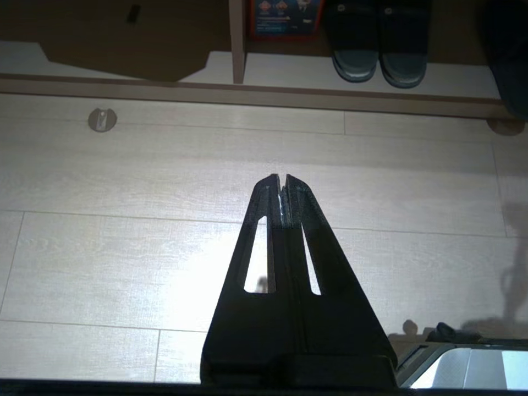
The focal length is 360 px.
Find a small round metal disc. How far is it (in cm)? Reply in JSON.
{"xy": [103, 117], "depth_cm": 73.9}
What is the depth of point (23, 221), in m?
0.680
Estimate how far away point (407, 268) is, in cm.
66.3
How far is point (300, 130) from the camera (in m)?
0.736
